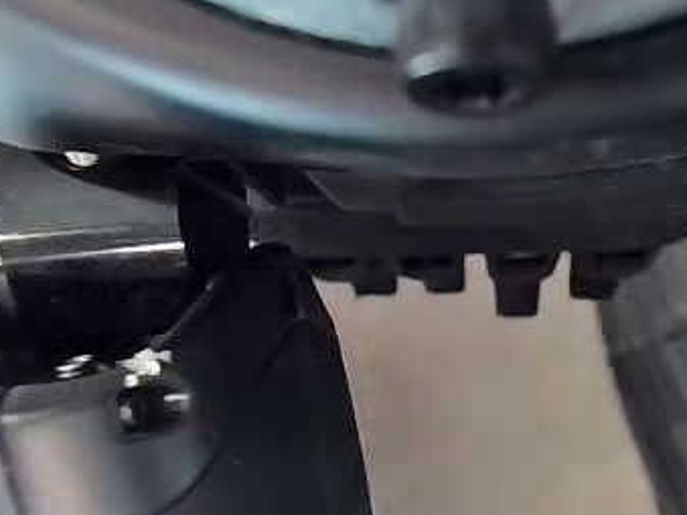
Measured from the camera, the point at column 313, row 384 is 6.7 centimetres away.
Measured from the camera, the point at column 209, row 197 is 6.7 centimetres away.
From the lens, the point at column 234, row 337 is about 5.8 centimetres away.
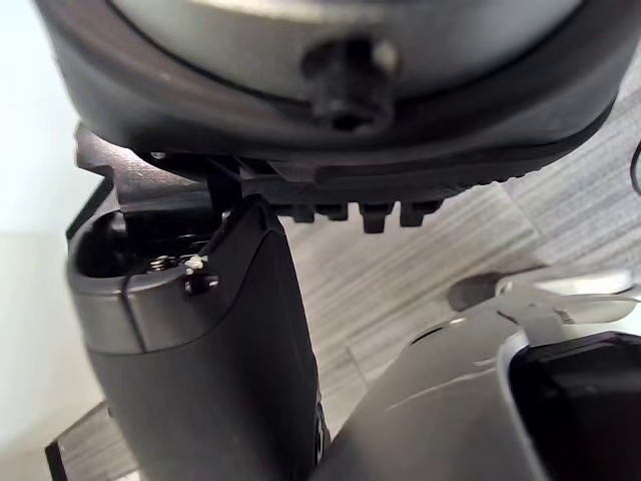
Measured from the camera, the point at column 341, row 351 is 72.1 centimetres away.
Measured from the camera, the point at column 110, row 354 is 4.8 centimetres away.
From the lens, the point at column 486, row 446 is about 7.7 centimetres away.
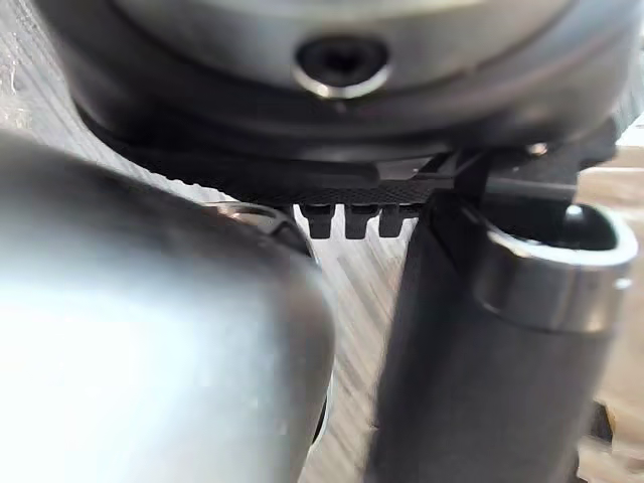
Measured from the camera, the point at column 283, row 360 is 6.4 centimetres away.
Measured from the camera, the point at column 226, row 167 is 6.2 centimetres away.
From the lens, the point at column 252, row 406 is about 5.5 centimetres away.
